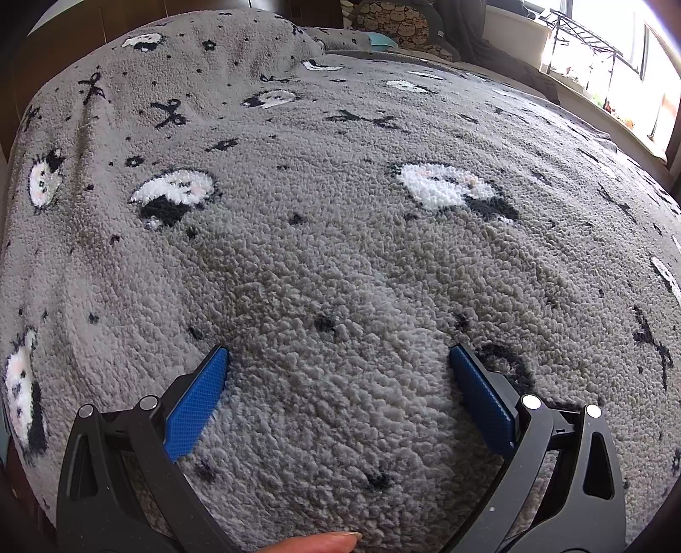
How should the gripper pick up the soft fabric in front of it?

Pinch a fold of the fabric gently between the fingers and lift it slowly so it doesn't snag.

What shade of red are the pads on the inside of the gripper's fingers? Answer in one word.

Blue

farther from camera: point column 353, row 214 or point column 273, row 283? Reply in plain English.

It's point column 353, row 214.

Measure how far point column 294, row 141 and point column 273, row 283 are from each other. Reply in plain English.

Roughly 15.3 centimetres.

Please determine how far apart point column 353, row 214 and the fleecy grey blanket at column 340, row 255 are. Reply in plain English.

Just about 3.2 centimetres.

Between the fleecy grey blanket at column 340, row 255 and point column 313, row 57, which is nearer the lens? Reply in plain English.

I'd say the fleecy grey blanket at column 340, row 255.

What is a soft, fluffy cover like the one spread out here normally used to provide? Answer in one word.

Warmth

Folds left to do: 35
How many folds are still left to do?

35 folds

